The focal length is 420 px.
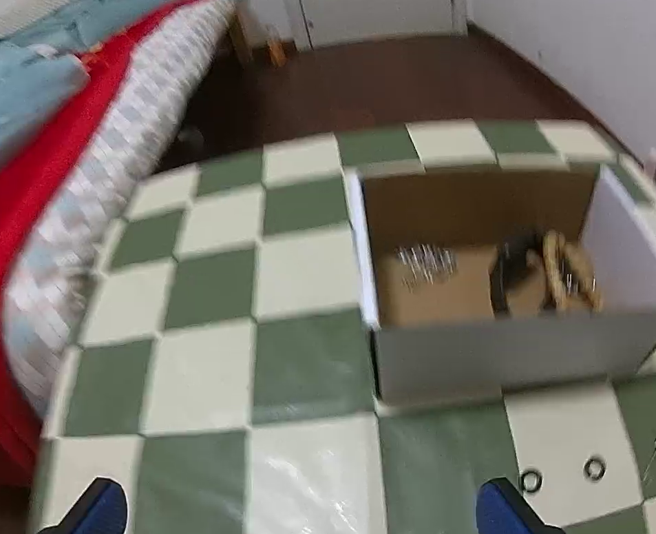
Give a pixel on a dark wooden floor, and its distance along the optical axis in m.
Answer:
[400, 81], 1.633 m

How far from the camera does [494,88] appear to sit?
1.53 metres

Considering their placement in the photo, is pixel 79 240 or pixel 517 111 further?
pixel 517 111

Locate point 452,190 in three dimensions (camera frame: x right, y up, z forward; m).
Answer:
(0.083, 0.054, 0.274)

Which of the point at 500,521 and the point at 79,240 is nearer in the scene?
the point at 500,521

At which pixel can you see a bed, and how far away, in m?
(132,116), 0.632 m

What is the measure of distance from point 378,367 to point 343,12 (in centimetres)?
229.3

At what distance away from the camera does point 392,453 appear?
213 mm

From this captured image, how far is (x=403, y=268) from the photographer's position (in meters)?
0.30

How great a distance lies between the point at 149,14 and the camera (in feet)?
4.50

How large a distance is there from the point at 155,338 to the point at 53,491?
5.47 inches

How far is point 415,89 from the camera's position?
5.130ft

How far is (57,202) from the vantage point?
440mm

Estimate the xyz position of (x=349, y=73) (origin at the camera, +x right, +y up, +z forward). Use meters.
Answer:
(0.105, 0.879, 1.765)

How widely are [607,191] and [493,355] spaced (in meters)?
0.16

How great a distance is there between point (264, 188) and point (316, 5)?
2.04 meters

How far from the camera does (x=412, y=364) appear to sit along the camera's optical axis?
0.676 ft

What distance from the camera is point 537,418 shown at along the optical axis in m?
0.21

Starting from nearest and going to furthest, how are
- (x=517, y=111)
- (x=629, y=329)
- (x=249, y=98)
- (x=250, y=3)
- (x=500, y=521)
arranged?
(x=500, y=521), (x=629, y=329), (x=517, y=111), (x=249, y=98), (x=250, y=3)
